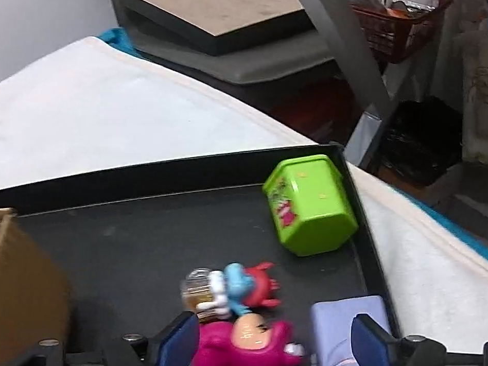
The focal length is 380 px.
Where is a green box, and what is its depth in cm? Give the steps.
Position in the image: (310, 207)
Opposite edges: (295, 158), (325, 253)
Apparent span = √((325 - 295)² + (253 - 158)²) = 100 px
Actual span ≈ 6.5 cm
Distance from the camera = focal length · actual span / apparent span = 380 · 6.5 / 100 = 24.7 cm
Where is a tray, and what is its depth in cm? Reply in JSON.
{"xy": [140, 238], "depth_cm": 27.1}
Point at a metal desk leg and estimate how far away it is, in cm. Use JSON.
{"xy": [332, 16], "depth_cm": 38.2}
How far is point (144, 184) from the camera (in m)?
0.286
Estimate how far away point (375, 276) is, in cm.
22.3
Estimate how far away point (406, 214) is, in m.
0.263
